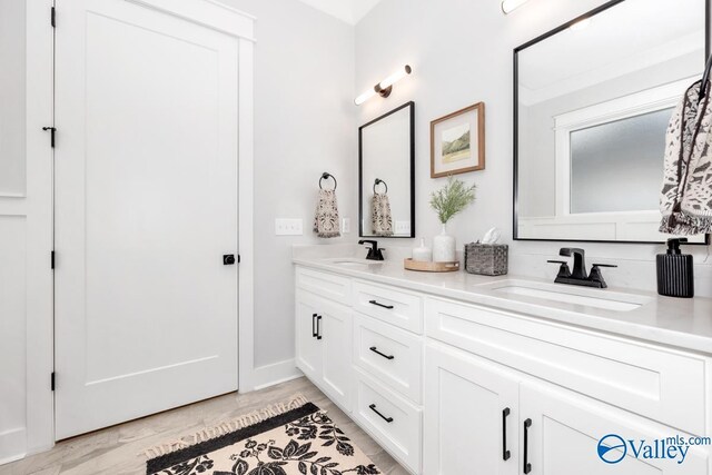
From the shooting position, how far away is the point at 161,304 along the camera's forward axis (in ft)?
6.06

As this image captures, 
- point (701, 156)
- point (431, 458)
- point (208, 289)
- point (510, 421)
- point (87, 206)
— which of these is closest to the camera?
point (701, 156)

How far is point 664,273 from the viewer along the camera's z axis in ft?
3.24

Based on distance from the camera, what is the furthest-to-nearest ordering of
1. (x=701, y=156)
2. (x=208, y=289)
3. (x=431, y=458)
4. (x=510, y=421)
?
(x=208, y=289), (x=431, y=458), (x=510, y=421), (x=701, y=156)

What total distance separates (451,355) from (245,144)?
1.73 m

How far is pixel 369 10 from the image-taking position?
240cm

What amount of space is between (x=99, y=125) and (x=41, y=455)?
1617 mm

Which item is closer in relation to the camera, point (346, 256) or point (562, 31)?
point (562, 31)

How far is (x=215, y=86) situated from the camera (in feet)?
6.50

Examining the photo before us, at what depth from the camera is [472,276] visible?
4.78 ft

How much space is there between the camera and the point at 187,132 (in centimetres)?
190

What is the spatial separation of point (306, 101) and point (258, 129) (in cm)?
43

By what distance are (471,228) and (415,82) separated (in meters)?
1.00

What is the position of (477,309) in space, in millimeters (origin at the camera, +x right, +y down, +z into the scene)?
(388, 230, 1034)

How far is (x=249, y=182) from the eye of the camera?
6.84 ft

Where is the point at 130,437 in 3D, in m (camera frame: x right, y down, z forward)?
(-1.14, 1.01, 1.64)

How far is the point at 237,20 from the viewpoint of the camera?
2.04 metres

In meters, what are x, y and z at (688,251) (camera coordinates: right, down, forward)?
(1.07, 0.05, 1.04)

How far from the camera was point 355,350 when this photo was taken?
1.60 m

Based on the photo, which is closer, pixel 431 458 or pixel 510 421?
pixel 510 421

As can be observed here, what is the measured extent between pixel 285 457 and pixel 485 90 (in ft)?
6.53

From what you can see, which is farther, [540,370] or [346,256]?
[346,256]

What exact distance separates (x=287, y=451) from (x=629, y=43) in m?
2.15
